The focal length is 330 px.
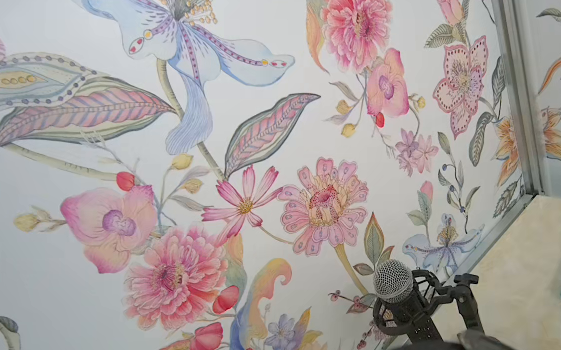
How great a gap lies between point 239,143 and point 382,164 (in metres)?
0.234

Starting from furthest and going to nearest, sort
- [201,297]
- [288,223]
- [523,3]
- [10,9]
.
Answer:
[523,3] → [288,223] → [201,297] → [10,9]

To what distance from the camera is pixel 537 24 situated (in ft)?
1.872

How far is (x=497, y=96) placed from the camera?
633mm

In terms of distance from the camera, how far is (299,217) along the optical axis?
1.579ft

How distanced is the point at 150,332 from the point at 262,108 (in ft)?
0.945

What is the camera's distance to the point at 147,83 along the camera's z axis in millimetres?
405

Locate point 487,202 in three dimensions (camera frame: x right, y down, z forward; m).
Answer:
(0.449, 0.053, 0.653)

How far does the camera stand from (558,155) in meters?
0.633

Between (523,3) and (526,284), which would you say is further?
(523,3)

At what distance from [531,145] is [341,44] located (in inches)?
19.92

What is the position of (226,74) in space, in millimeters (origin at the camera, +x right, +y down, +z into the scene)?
(-58, -109, 433)

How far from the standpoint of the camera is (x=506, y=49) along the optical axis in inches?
24.31

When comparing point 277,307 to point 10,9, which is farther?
point 277,307

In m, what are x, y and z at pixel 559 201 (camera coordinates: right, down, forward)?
(0.589, 0.048, 0.608)

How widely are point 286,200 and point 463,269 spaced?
1.355ft

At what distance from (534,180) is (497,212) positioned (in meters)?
0.127

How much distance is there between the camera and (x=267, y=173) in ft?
1.506

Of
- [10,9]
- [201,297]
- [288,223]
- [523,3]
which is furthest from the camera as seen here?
[523,3]

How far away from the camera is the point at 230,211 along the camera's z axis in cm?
44.4

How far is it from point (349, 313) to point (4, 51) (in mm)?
500

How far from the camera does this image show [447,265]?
61.9 cm

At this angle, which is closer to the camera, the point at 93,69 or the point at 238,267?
the point at 93,69
